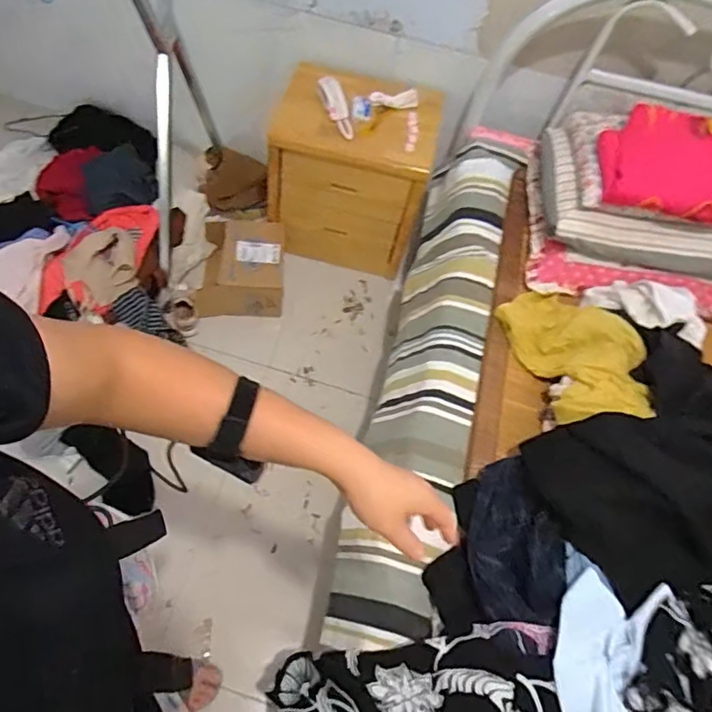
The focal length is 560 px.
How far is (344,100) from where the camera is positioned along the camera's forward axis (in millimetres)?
1439

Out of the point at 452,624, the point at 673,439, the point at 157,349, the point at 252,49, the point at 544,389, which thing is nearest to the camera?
the point at 157,349

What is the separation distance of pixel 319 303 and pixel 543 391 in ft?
2.48

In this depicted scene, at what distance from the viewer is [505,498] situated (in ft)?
3.33

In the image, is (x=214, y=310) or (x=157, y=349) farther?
(x=214, y=310)

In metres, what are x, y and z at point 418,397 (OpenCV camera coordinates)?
(0.128, 0.086, 1.191)

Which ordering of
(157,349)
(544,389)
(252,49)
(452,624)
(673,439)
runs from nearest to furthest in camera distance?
(157,349) < (452,624) < (673,439) < (544,389) < (252,49)

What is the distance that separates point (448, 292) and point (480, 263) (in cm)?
11.2

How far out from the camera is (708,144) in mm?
1202

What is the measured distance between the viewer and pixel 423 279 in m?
1.41

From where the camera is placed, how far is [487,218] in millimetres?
1446

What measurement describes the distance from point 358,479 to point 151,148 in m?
1.70

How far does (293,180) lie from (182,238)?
399 mm

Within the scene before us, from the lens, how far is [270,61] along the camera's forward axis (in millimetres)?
1620

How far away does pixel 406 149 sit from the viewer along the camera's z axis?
1.45 m

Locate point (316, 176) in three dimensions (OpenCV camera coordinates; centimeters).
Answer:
(-11.0, -49.2, 149.8)

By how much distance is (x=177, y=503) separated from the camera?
135.7 centimetres

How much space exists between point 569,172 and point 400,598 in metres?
1.00

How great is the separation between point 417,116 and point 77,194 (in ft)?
3.44

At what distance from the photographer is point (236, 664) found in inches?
48.63

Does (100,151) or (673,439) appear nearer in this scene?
(673,439)

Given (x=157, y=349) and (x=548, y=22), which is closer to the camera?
(x=157, y=349)

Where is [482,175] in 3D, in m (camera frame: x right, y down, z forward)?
(0.339, -0.492, 1.522)
